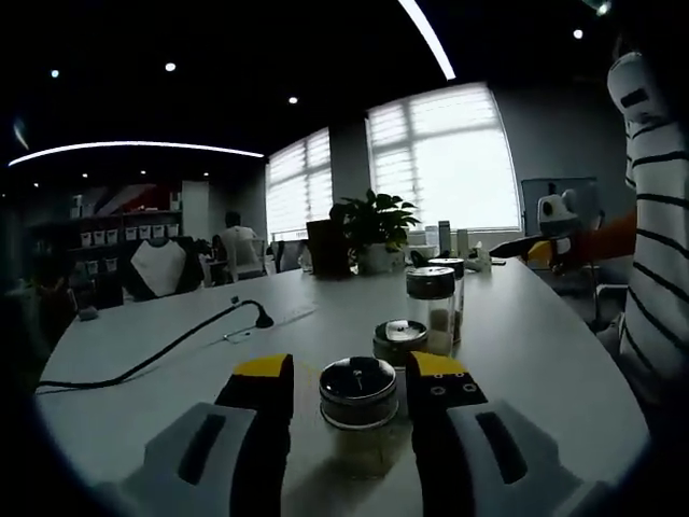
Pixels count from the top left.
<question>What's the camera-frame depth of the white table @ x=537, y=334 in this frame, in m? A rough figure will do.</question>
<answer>The depth is 0.25 m.</answer>
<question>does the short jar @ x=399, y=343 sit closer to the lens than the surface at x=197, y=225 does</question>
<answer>yes</answer>
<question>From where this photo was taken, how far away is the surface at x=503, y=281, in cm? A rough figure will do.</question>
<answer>It's 59 cm away.</answer>
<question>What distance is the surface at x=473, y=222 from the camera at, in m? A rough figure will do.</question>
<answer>It's about 2.17 m away.</answer>
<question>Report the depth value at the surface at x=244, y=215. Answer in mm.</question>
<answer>Around 4640 mm.</answer>
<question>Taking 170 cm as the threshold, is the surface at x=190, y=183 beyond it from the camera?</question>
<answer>yes</answer>
